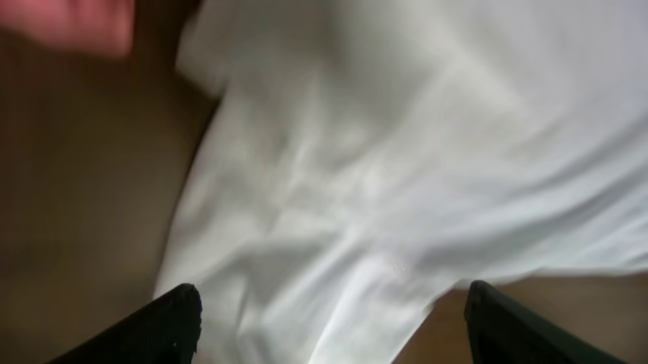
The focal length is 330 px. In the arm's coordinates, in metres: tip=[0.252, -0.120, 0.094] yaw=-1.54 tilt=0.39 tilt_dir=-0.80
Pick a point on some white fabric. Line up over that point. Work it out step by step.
White fabric: pixel (421, 161)
Where the gripper would land: (272, 204)
Error right in the picture ≈ 0.099 m
Error up in the picture ≈ 0.024 m
Picture right, in the arm's axes = (cos(yaw), sin(yaw)) = (cos(-1.54), sin(-1.54)) = (0.031, -1.000)
Picture up, in the arm's axes = (-sin(yaw), cos(yaw)) = (1.000, 0.031)
Move = error right × picture right + error up × picture up = 0.099 × (0.031, -1.000) + 0.024 × (1.000, 0.031) = (0.027, -0.098) m
Goal = tip + move = (0.252, -0.120) + (0.027, -0.098) = (0.279, -0.218) m
Distance to move = √(0.027² + (-0.098)²) = 0.102 m
Lined up before the move (within 0.02 m)? 0.102 ≥ 0.02, so no
